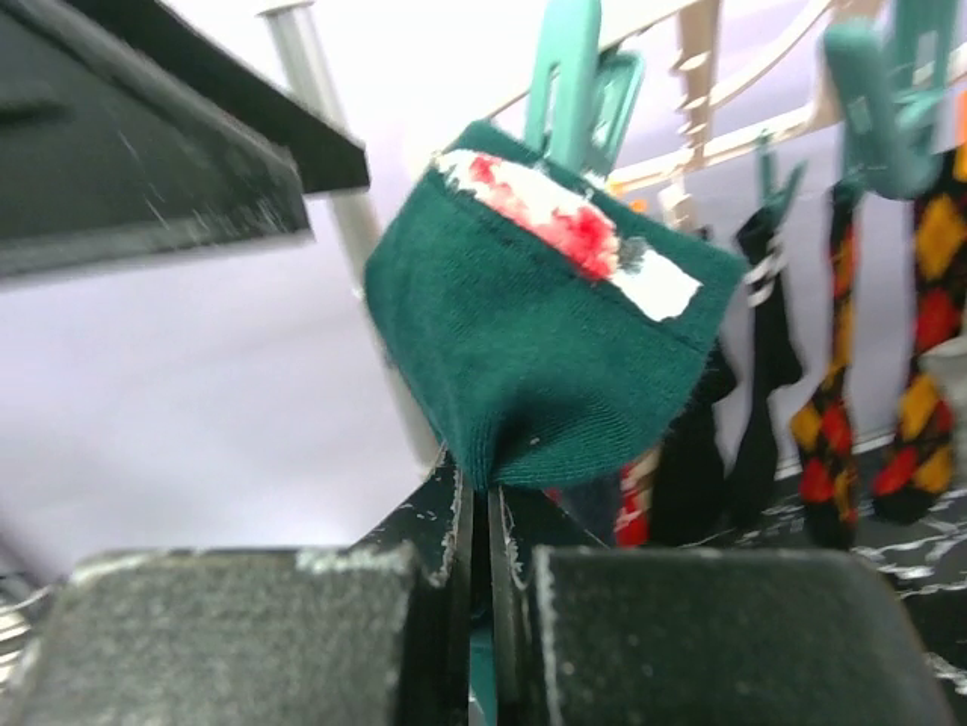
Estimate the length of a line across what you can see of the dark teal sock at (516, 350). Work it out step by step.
True size ≈ 5.4 cm
Endpoints: (455, 460), (605, 192)
Size in the image = √((605 - 455)² + (460 - 192)²) = 307 px
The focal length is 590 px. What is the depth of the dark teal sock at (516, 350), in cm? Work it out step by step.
Distance from the camera = focal length · true size / size in the image = 590 · 5.4 / 307 = 10.4 cm
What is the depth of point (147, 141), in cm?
8.6
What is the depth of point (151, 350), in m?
0.508
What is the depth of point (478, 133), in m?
0.110
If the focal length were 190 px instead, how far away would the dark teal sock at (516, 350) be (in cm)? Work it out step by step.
Distance from the camera = focal length · true size / size in the image = 190 · 5.4 / 307 = 3.3 cm
